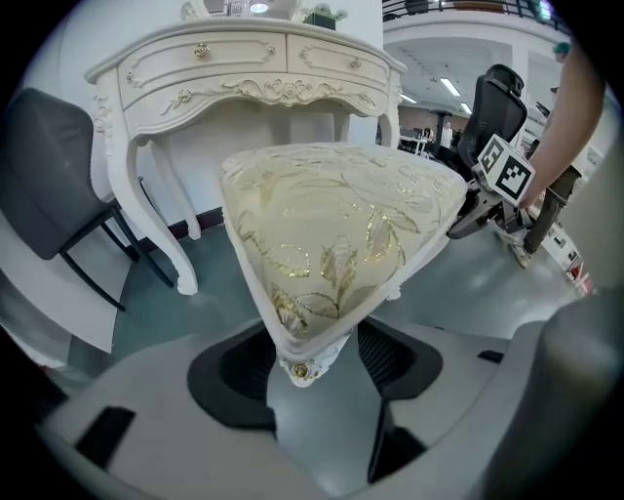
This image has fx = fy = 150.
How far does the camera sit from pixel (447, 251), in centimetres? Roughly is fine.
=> 60cm.
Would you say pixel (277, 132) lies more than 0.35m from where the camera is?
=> Yes.
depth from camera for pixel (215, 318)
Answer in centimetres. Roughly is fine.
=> 41cm.
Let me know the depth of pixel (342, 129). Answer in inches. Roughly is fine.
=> 28in.
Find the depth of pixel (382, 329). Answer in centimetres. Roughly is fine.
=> 7cm.
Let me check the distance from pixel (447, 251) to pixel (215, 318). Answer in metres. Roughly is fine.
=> 1.04m.
